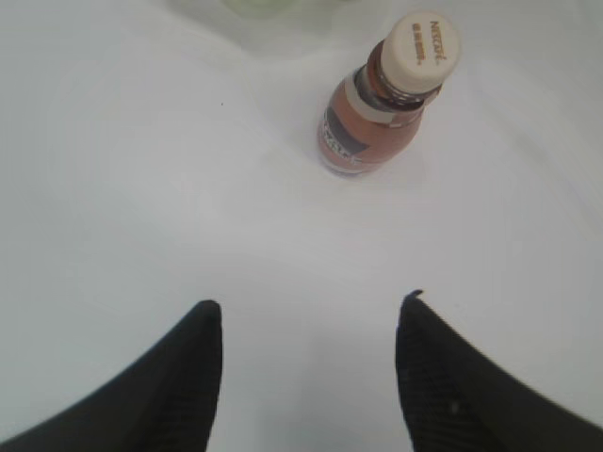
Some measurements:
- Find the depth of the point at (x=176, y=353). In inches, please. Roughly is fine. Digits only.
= 4
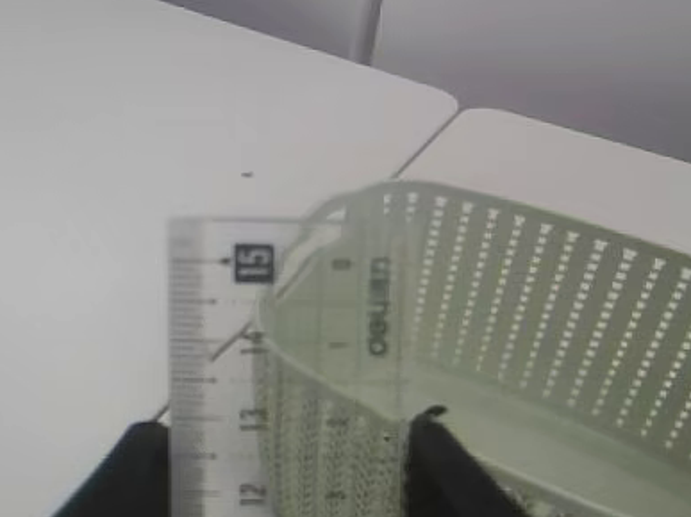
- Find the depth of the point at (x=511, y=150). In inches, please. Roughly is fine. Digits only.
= 25
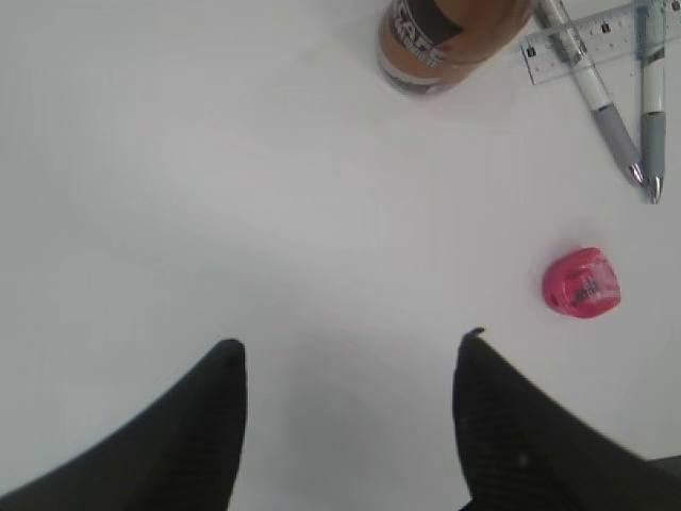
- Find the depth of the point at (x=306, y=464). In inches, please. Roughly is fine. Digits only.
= 12
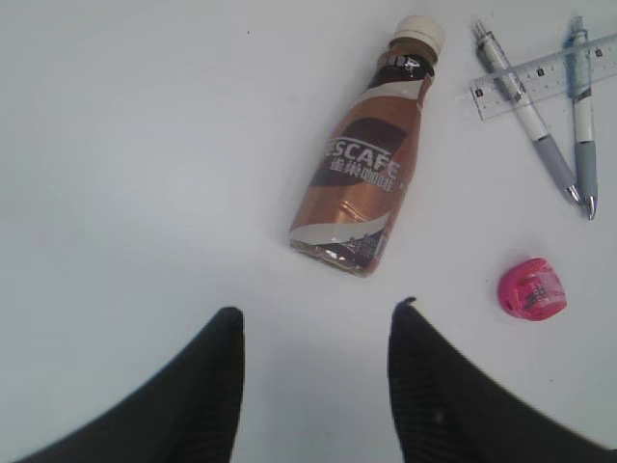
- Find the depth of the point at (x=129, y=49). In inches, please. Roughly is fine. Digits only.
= 12
